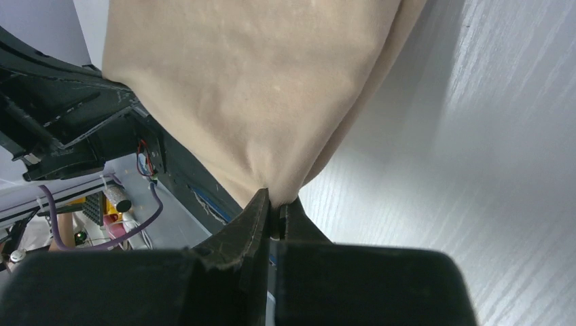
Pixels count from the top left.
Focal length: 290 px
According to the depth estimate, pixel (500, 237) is 5.2 in from the camera.
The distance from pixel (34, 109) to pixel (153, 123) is 7.7 in.
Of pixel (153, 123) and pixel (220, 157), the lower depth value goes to pixel (220, 157).
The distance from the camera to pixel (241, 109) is 7.0 in.
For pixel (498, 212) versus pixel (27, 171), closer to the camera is pixel (498, 212).
